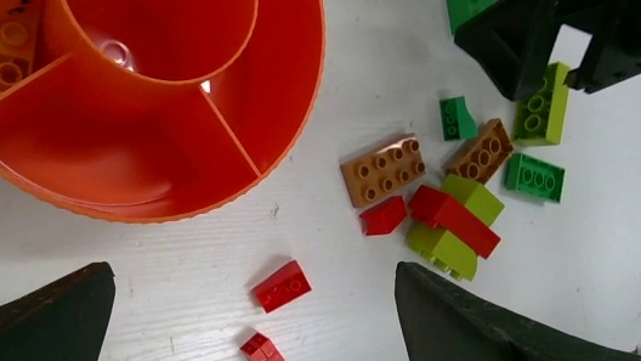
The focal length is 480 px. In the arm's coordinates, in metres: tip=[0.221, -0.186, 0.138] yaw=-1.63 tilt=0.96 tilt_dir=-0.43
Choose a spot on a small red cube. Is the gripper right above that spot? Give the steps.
Small red cube: at (264, 356)
Where the gripper would land: (151, 246)
Gap right in the image ≈ 0.064 m
Gap up in the image ≈ -0.069 m
Image right, in the arm's axes = (cos(yaw), sin(yaw)) = (cos(-1.63), sin(-1.63)) = (-0.059, -0.998)
Image up, in the arm's axes = (-sin(yaw), cos(yaw)) = (0.998, -0.059)
Move = gap right × image right + gap up × image up = 0.064 × (-0.059, -0.998) + (-0.069) × (0.998, -0.059) = (-0.073, -0.060) m
New position = tip + move = (0.221, -0.186) + (-0.073, -0.060) = (0.148, -0.246) m
Length of the move = √((-0.073)² + (-0.060)²) = 0.094 m
Lined up (within 0.02 m)? 0.094 ≥ 0.02, so no
